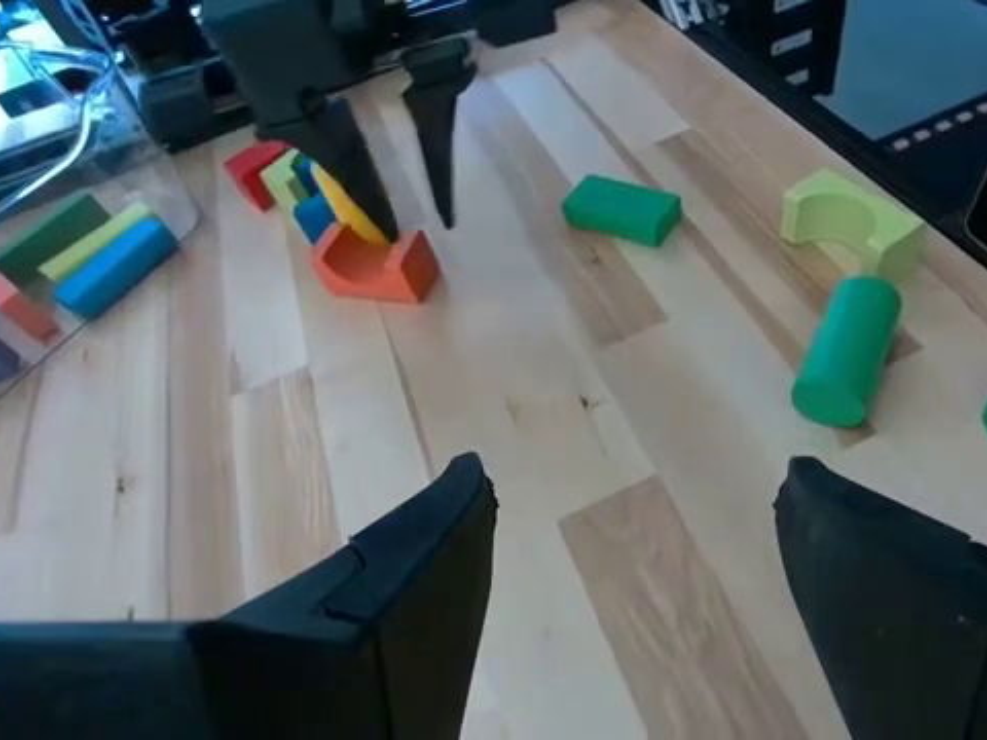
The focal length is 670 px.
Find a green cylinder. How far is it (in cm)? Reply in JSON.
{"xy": [837, 379], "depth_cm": 25.7}
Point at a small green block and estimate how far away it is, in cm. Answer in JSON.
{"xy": [79, 214], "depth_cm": 45.2}
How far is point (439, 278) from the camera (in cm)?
37.6
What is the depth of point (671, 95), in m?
0.447
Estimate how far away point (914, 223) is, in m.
0.294
